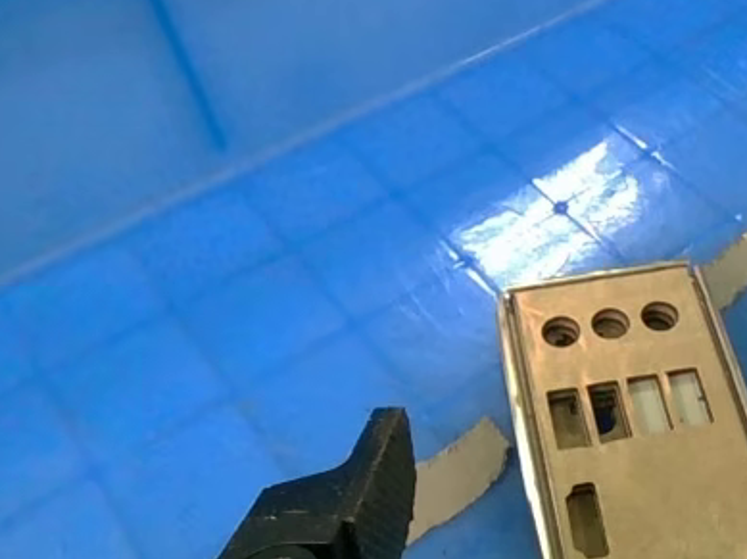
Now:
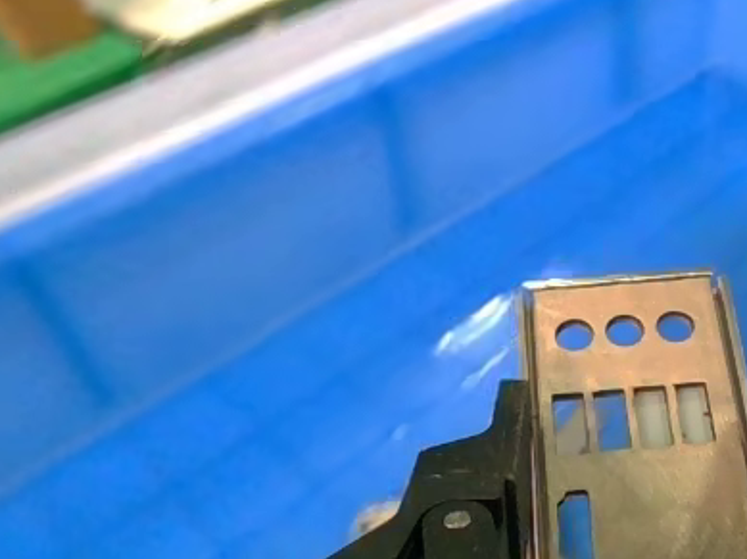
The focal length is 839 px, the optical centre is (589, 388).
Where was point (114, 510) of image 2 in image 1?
[221, 269]
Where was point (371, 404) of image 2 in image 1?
[525, 182]
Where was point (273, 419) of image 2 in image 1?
[409, 189]
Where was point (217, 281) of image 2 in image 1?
[355, 11]
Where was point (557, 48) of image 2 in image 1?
out of view
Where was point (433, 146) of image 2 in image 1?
out of view
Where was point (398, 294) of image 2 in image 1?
[560, 66]
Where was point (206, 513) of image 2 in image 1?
[326, 283]
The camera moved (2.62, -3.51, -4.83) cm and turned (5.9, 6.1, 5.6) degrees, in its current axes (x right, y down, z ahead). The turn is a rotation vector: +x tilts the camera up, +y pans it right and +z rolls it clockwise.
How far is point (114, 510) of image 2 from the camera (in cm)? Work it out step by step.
In image 1: (221, 269)
Lens distortion: small
With the camera's turn undone = (221, 269) rotated by (-5.9, -6.1, -5.6) degrees = (106, 395)
Disparity in y = 395 - 510 = -115 px
Pixels from centre = 395 - 388 = 7 px
Depth = (focal length * move down - pixels from centre * move ahead) / disparity = (839 * (-3.51) - 7 * (-4.83)) / (-115) = (-2944.89 - (-33.81)) / (-115) = -2911.08 / (-115) = 25.3 cm
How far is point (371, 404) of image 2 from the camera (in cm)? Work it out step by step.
In image 1: (525, 182)
Lens distortion: small
With the camera's turn undone = (525, 182) rotated by (-5.9, -6.1, -5.6) degrees = (421, 281)
Disparity in y = 281 - 404 = -123 px
Pixels from centre = 281 - 388 = -107 px
Depth = (focal length * move down - pixels from centre * move ahead) / disparity = (839 * (-3.51) - (-107) * (-4.83)) / (-123) = (-2944.89 - 516.81) / (-123) = -3461.7 / (-123) = 28.1 cm
